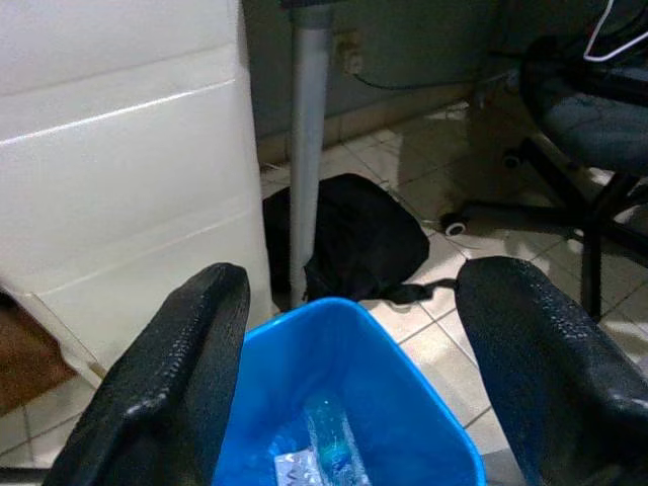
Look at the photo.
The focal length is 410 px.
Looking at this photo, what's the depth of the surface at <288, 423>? 0.673 metres
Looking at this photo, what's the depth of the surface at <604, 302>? 0.931 metres
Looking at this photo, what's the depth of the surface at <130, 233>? 0.438 metres
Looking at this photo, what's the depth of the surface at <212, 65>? 0.369 metres
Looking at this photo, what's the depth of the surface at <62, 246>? 0.409 metres
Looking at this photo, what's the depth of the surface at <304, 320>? 0.516 metres
